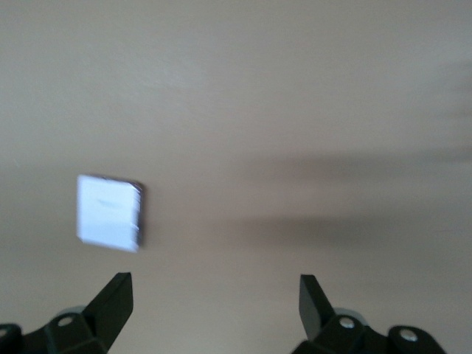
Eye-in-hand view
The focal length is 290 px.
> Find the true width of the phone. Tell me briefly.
3.3 in wide.
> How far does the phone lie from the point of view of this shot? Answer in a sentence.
I'd estimate 13.7 in.
